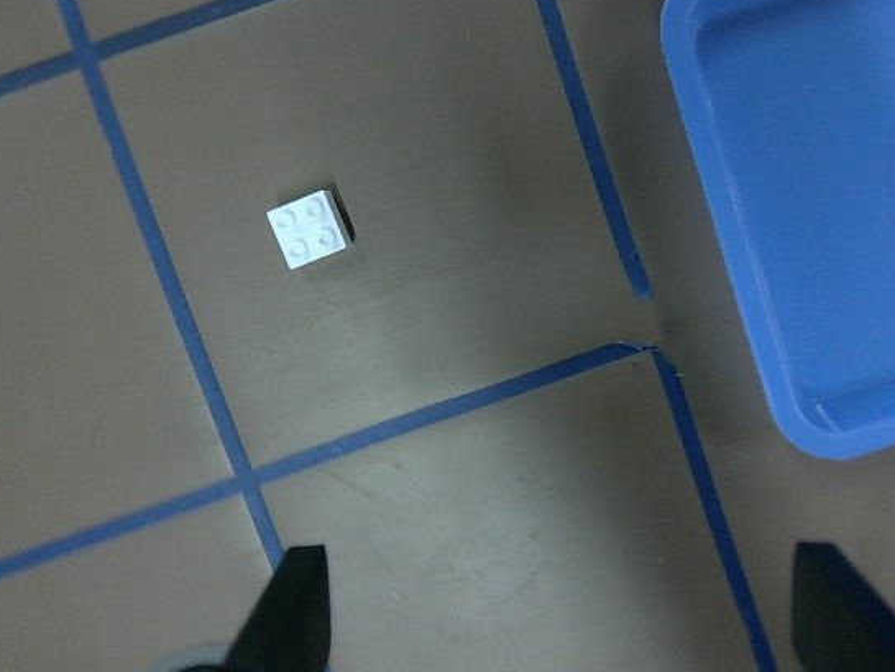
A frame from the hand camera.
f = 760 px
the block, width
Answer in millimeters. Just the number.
37
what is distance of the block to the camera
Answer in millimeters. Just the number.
399
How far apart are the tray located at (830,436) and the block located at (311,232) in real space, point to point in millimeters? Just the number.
288
